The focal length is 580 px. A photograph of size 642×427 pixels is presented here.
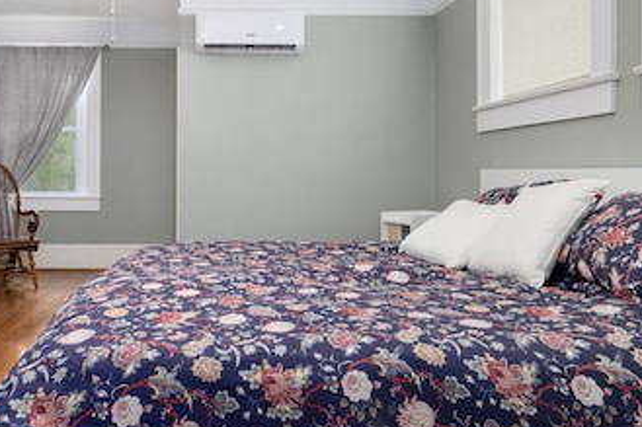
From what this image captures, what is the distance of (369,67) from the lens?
4.54 m

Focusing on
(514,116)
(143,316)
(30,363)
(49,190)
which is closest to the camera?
(30,363)

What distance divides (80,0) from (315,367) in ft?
14.4

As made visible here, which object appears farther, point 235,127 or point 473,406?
point 235,127

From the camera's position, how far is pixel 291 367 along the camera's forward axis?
128 centimetres

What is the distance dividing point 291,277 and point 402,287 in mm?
377

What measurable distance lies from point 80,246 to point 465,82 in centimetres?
374

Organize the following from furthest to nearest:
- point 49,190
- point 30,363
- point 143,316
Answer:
point 49,190
point 143,316
point 30,363

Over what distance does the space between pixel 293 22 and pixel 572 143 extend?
221 cm

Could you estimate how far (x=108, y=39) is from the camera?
5.29m

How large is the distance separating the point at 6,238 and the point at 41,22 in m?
2.07

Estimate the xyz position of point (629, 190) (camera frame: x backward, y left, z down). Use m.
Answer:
(-2.52, -1.17, -0.10)

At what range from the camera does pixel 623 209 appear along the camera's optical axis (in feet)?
6.74

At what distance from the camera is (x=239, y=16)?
420 centimetres

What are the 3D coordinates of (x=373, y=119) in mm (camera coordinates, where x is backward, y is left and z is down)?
(-4573, -377, -729)

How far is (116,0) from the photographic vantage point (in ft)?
15.3

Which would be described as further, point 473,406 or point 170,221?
point 170,221

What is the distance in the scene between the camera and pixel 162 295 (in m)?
1.72

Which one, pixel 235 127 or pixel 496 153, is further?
pixel 235 127

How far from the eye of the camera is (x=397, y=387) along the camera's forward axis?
4.24 ft

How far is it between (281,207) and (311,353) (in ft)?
10.6

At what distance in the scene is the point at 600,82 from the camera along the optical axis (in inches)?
105

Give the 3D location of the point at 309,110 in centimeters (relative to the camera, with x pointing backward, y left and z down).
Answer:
(-448, 11, -80)
